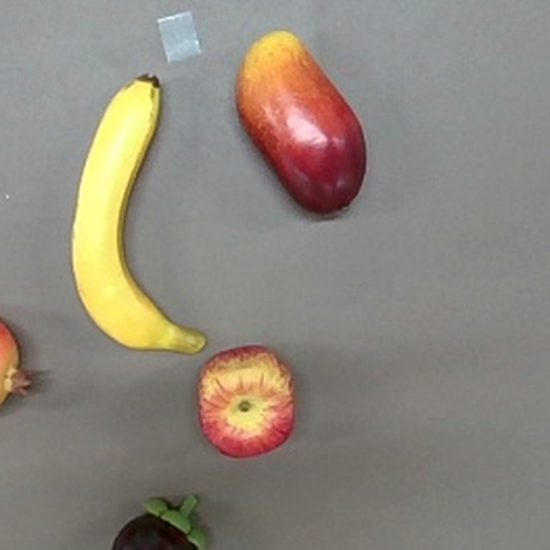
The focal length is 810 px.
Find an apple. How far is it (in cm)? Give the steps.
Location: (247, 406)
Opposite edges: (246, 346), (246, 456)
Apparent span = 456 - 346 = 110 px
Actual span ≈ 7.3 cm
Depth = focal length * actual span / apparent span = 810 * 7.3 / 110 = 53.8 cm
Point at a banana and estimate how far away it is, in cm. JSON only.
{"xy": [113, 298], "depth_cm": 55.0}
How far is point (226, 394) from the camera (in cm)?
53.0
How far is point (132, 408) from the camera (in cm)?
59.3
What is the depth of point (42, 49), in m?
0.555
